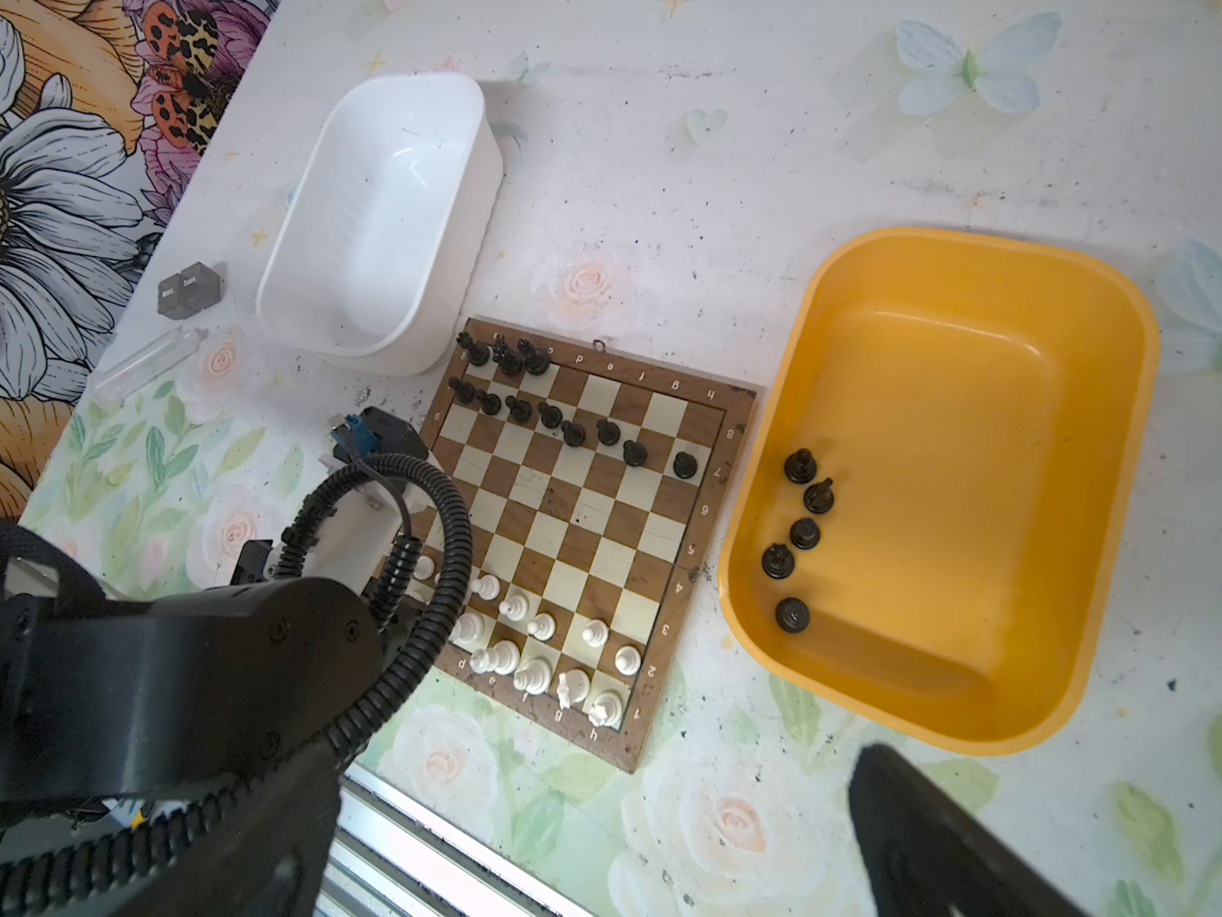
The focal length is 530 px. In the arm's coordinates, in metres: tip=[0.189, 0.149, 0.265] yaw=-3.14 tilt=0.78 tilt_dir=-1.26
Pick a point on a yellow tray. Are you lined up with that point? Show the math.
Yellow tray: pixel (999, 430)
Spot straight below the gripper: (709, 668)
Offset right in the image: about 0.180 m
Offset up in the image: about 0.129 m
Image right, in the arm's axes = (cos(yaw), sin(yaw)) = (cos(-3.14), sin(-3.14)) = (-1.000, -0.002)
Image up, in the arm's axes = (-sin(yaw), cos(yaw)) = (0.002, -1.000)
Move = offset right * image right + offset up * image up = 0.180 * (-1.000, -0.002) + 0.129 * (0.002, -1.000) = (-0.180, -0.129) m
Goal = tip + move = (0.189, 0.149) + (-0.180, -0.129) = (0.009, 0.020) m
Length of the move = sqrt((-0.180)^2 + (-0.129)^2) = 0.221 m
Lined up (within 0.02 m)? 0.221 >= 0.02, so no
